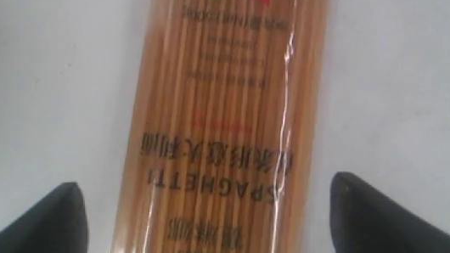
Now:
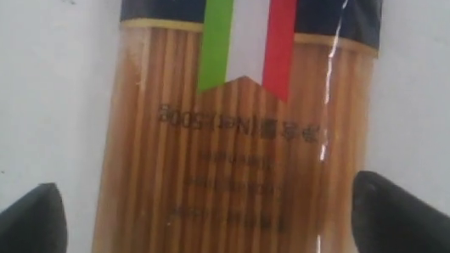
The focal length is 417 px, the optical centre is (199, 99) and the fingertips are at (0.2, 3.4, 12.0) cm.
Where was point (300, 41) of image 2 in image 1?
out of view
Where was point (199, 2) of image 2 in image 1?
out of view
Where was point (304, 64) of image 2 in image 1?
out of view
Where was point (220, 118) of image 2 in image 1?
[223, 16]
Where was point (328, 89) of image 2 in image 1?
out of view
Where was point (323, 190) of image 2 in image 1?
[291, 62]
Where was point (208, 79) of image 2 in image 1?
out of view
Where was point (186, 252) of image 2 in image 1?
[198, 100]
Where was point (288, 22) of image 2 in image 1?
out of view
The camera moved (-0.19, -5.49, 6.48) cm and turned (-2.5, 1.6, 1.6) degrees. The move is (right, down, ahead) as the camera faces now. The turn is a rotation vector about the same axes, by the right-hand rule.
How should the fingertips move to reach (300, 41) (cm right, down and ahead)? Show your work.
Match in image 1: out of view, so can't triangulate
Depth ≈ 13.6 cm
Right of the camera = (x - centre x) * depth / focal length = (300 - 199) * 13.6 / 417 = 3.3 cm
Down from the camera = (y - centre y) * depth / focal length = (41 - 99) * 13.6 / 417 = -1.9 cm
From the fingertips = (right, down, depth) - fingertips = (3.3, -1.9, 13.6) - (0.2, 3.4, 12.0) = (3.1, -5.3, 1.6) cm
Between the fingers? no
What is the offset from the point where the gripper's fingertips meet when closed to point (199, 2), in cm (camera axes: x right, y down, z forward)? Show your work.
Match in image 1: out of view, so can't triangulate
Depth ≈ 13.7 cm
Right of the camera = (x - centre x) * depth / focal length = (199 - 199) * 13.7 / 417 = 0.0 cm
Down from the camera = (y - centre y) * depth / focal length = (2 - 99) * 13.7 / 417 = -3.2 cm
From the fingertips = (right, down, depth) - fingertips = (0.0, -3.2, 13.7) - (0.2, 3.4, 12.0) = (-0.2, -6.6, 1.7) cm
Between the fingers? no
